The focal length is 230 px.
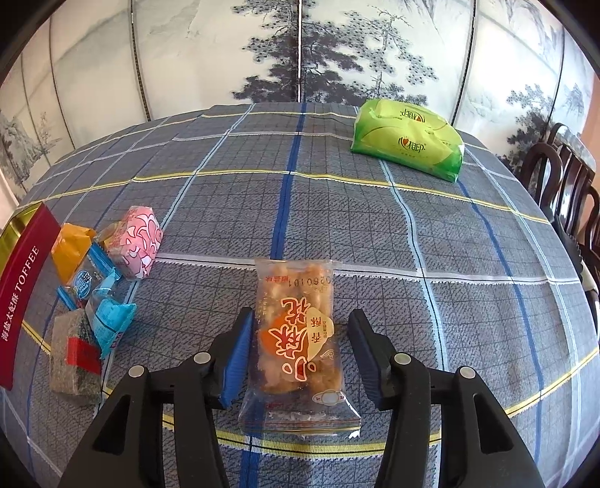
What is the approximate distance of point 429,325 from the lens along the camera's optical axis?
4.85 inches

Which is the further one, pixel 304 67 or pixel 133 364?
pixel 304 67

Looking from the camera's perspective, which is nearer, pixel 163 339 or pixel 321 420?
pixel 321 420

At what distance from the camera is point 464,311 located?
0.13 metres

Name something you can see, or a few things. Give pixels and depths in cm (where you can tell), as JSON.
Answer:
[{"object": "painted screen", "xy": [300, 49]}, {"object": "green tissue pack", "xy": [407, 139], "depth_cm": 21.1}, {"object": "grey seaweed bar", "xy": [72, 360]}]

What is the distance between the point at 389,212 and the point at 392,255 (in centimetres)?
4.8

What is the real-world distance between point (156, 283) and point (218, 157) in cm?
17.3

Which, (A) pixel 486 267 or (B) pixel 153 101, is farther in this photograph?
(B) pixel 153 101

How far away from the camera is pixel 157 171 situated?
0.23m

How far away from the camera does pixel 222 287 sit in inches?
5.47

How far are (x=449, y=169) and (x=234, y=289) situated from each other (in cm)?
25.5

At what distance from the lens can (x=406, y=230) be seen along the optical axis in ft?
0.57

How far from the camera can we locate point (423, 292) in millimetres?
138

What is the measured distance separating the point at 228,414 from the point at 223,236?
12.1cm

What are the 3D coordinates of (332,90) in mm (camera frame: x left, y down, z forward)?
(-82, -424, 486)

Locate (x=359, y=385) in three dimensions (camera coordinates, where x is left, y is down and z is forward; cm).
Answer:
(-3.0, 6.8, 10.3)

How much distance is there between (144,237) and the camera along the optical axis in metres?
0.14

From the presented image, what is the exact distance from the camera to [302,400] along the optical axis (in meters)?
0.09
